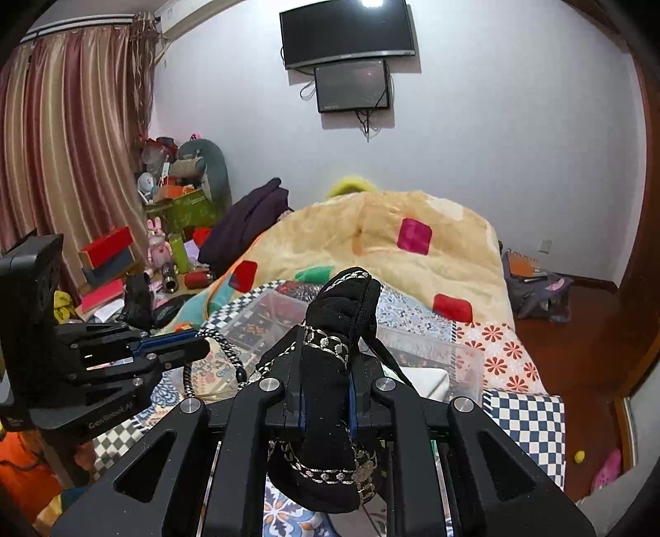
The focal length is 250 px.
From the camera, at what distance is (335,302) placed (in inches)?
4.43

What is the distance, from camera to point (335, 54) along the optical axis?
98.0cm

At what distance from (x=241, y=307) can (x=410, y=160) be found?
4.061 feet

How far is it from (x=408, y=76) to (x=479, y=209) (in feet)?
2.768

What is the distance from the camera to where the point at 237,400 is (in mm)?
71

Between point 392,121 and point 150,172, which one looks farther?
point 150,172

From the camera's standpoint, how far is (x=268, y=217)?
87.1 cm

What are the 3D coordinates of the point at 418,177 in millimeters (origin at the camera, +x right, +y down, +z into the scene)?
(539, -538, 1291)

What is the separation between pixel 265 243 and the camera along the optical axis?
75.5 cm

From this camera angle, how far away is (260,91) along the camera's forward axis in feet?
4.207

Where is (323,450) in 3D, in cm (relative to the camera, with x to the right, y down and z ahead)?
(0.0, 5.7, 6.8)

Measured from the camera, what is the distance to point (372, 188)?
55.82 inches

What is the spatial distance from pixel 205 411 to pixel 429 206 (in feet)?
2.305

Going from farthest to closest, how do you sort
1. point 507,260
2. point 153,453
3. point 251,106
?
point 251,106 > point 507,260 > point 153,453

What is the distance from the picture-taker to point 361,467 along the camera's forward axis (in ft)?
0.215

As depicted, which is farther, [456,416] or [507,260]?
[507,260]

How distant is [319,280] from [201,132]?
172.2cm

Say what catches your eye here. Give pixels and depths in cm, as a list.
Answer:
- black embroidered cap (330,372): 8.6 cm
